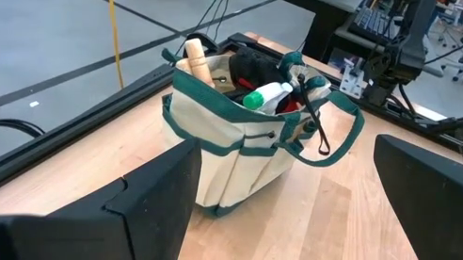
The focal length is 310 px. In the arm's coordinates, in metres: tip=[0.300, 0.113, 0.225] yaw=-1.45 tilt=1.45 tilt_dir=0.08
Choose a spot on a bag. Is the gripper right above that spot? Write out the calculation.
Bag: pixel (236, 133)
Where the gripper would land: below the picture
Gap right in the picture ≈ -0.002 m
Gap up in the picture ≈ 0.144 m
Picture right, in the arm's axes = (cos(yaw), sin(yaw)) = (cos(-1.45), sin(-1.45)) = (0.121, -0.993)
Picture up, in the arm's axes = (-sin(yaw), cos(yaw)) = (0.993, 0.121)
Move = gap right * picture right + gap up * picture up = -0.002 * (0.121, -0.993) + 0.144 * (0.993, 0.121) = (0.143, 0.019) m
Goal = tip + move = (0.300, 0.113) + (0.143, 0.019) = (0.443, 0.132) m
Distance to move = sqrt(0.143^2 + 0.019^2) = 0.144 m
Lined up (within 0.02 m)? 0.144 >= 0.02, so no
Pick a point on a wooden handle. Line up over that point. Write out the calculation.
Wooden handle: pixel (197, 60)
Where the gripper would land: below the picture
Gap right in the picture ≈ -0.056 m
Gap up in the picture ≈ 0.208 m
Picture right, in the arm's axes = (cos(yaw), sin(yaw)) = (cos(-1.45), sin(-1.45)) = (0.121, -0.993)
Picture up, in the arm's axes = (-sin(yaw), cos(yaw)) = (0.993, 0.121)
Move = gap right * picture right + gap up * picture up = -0.056 * (0.121, -0.993) + 0.208 * (0.993, 0.121) = (0.200, 0.081) m
Goal = tip + move = (0.300, 0.113) + (0.200, 0.081) = (0.500, 0.194) m
Distance to move = sqrt(0.200^2 + 0.081^2) = 0.216 m
Lined up before moving (within 0.02 m)? 0.216 >= 0.02, so no
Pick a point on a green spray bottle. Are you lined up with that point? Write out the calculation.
Green spray bottle: pixel (269, 95)
Where the gripper would land: below the picture
Gap right in the picture ≈ 0.021 m
Gap up in the picture ≈ 0.170 m
Picture right, in the arm's axes = (cos(yaw), sin(yaw)) = (cos(-1.45), sin(-1.45)) = (0.121, -0.993)
Picture up, in the arm's axes = (-sin(yaw), cos(yaw)) = (0.993, 0.121)
Move = gap right * picture right + gap up * picture up = 0.021 * (0.121, -0.993) + 0.170 * (0.993, 0.121) = (0.171, 0.000) m
Goal = tip + move = (0.300, 0.113) + (0.171, 0.000) = (0.471, 0.113) m
Distance to move = sqrt(0.171^2 + 0.000^2) = 0.171 m
Lined up (within 0.02 m)? 0.171 >= 0.02, so no
